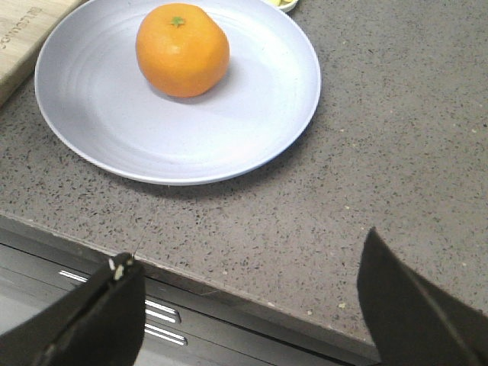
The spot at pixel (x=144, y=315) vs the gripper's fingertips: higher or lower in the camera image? Lower
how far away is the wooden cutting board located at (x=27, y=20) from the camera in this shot 0.340 m
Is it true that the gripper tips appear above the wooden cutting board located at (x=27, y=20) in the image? No
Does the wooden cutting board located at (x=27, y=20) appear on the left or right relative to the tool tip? Left
